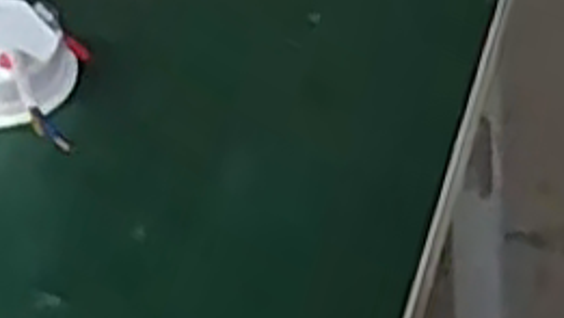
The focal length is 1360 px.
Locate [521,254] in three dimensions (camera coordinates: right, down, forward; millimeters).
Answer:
(273, 109, 1534)

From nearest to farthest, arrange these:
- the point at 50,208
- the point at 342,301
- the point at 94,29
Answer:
the point at 342,301
the point at 50,208
the point at 94,29

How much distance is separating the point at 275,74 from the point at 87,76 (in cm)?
8.8

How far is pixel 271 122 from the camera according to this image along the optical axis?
616 mm

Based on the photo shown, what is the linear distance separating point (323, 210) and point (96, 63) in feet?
0.521

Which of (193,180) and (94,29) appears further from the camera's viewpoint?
(94,29)

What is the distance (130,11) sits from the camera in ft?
2.237

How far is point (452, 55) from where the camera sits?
64.8 cm

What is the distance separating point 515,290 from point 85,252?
106.7 cm

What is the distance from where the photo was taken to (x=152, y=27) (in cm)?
67.1

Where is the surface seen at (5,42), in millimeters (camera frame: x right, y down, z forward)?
(-123, -52, 612)

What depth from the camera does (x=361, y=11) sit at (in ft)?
2.225

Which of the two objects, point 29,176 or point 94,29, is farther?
point 94,29

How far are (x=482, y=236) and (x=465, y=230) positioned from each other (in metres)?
0.019

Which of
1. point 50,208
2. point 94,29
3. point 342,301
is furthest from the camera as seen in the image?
point 94,29

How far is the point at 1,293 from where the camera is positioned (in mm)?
522

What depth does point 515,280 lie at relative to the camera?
5.050ft

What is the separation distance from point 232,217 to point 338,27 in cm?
15.5

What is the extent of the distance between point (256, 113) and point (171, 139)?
43mm

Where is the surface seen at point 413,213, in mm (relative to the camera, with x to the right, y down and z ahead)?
(52, 21, 530)

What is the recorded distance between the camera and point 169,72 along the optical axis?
643 millimetres

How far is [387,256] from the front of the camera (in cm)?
50.7
